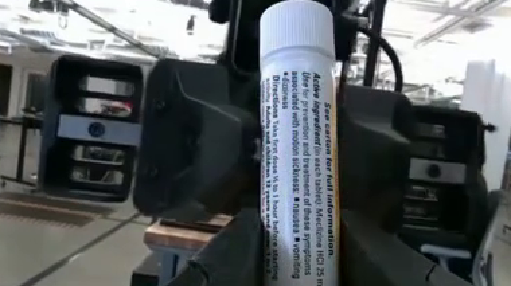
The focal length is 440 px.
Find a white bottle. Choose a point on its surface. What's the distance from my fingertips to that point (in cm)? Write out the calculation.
Where the fingertips would meet: at (305, 231), depth ≈ 11.0 cm
White bottle: at (297, 165), depth ≈ 9.8 cm
Forward = object depth - fingertip depth = 9.8 - 11.0 = -1.2 cm
Right of the fingertips ≈ -0.3 cm
Down from the fingertips ≈ -1.7 cm
Total distance = sqrt(forward^2 + right^2 + down^2) = sqrt((-1.2)^2 + (-0.3)^2 + (-1.7)^2) = 2.1 cm
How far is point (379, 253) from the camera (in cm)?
8.1
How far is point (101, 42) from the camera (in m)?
5.533
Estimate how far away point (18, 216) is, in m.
4.359
